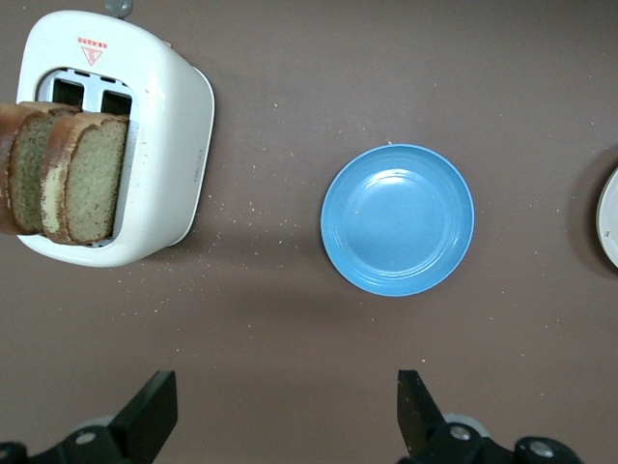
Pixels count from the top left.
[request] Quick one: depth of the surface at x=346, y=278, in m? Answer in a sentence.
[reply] The depth of the surface at x=346, y=278 is 0.496 metres.
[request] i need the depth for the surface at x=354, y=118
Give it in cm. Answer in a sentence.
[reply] Relative to the camera, the surface at x=354, y=118 sits at a depth of 48.3 centimetres.
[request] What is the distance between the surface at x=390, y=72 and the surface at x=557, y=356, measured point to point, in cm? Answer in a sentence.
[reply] The distance separating the surface at x=390, y=72 and the surface at x=557, y=356 is roughly 47.2 centimetres.
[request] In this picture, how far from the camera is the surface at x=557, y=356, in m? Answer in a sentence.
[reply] From where the picture was taken, the surface at x=557, y=356 is about 0.549 metres away.
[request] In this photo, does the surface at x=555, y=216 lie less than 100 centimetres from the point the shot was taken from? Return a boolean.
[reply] true
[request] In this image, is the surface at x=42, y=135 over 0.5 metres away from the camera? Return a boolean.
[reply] false
